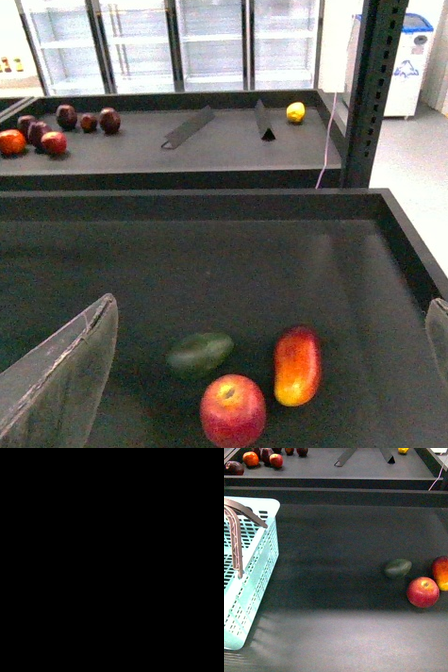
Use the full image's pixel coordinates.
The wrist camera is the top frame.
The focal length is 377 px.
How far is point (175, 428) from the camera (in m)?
0.469
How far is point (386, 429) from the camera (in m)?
0.468
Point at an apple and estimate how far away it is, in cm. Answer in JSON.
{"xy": [232, 410], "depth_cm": 43.3}
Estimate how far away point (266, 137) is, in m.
1.290
